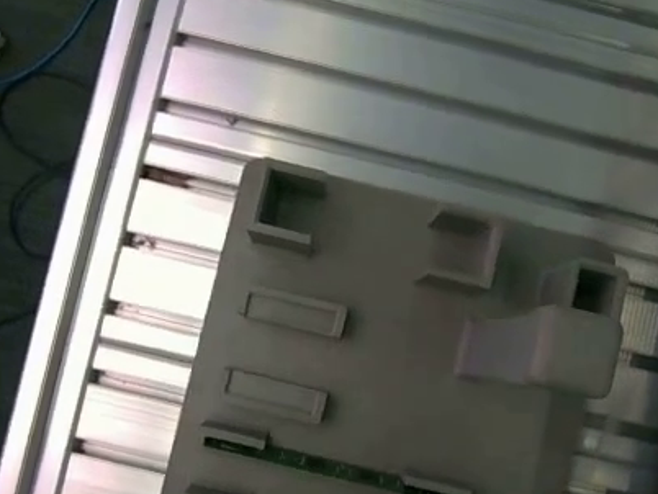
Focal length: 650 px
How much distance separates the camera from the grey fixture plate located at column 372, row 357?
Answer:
14.0 inches
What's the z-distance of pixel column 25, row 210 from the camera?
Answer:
47.2 inches
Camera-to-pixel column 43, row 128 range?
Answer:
48.2 inches
